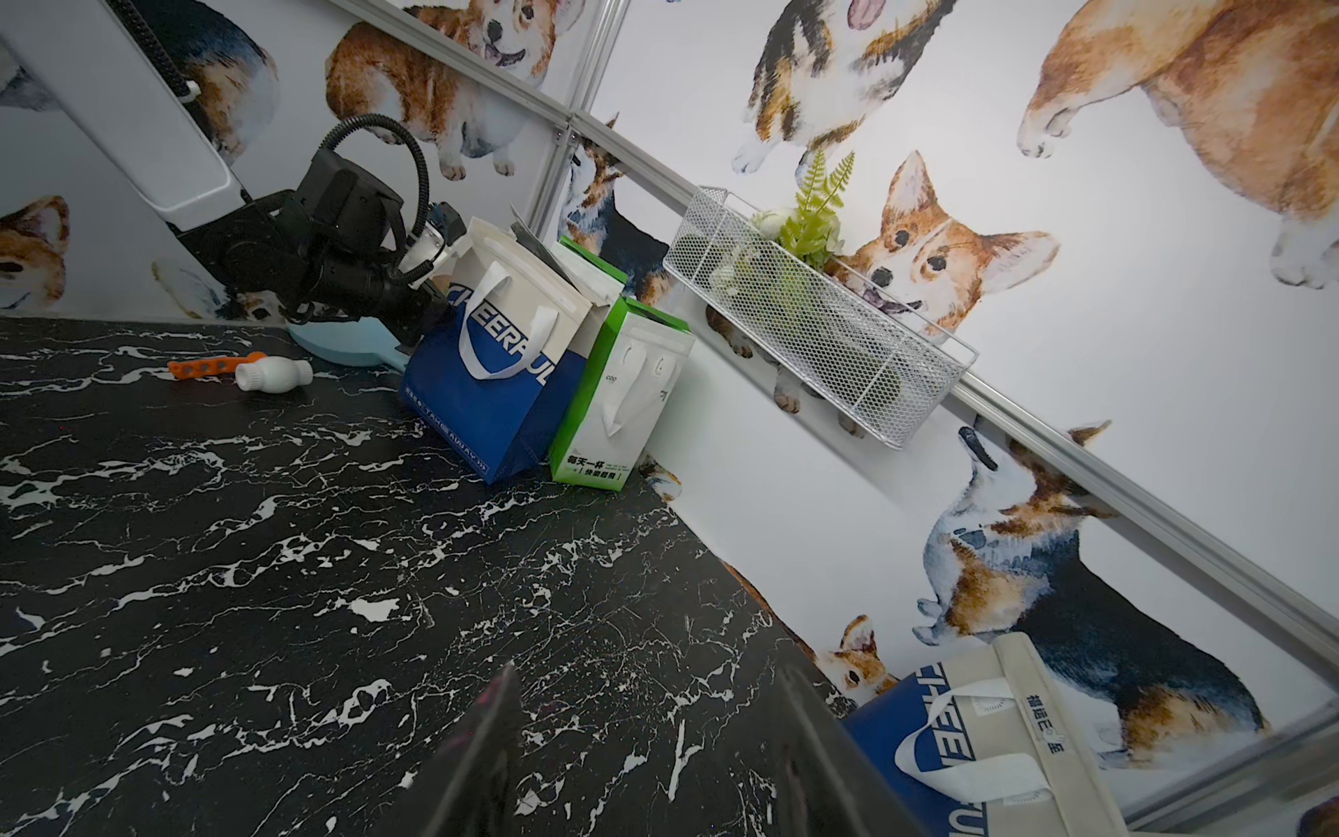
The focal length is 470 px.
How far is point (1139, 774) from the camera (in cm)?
52.9
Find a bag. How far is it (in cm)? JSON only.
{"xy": [495, 370], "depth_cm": 59.8}
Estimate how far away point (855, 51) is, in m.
0.617
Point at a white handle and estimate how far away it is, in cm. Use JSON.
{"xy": [546, 315], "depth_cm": 55.8}
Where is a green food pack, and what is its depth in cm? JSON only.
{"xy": [644, 341], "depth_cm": 62.7}
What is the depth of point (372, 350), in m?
0.695
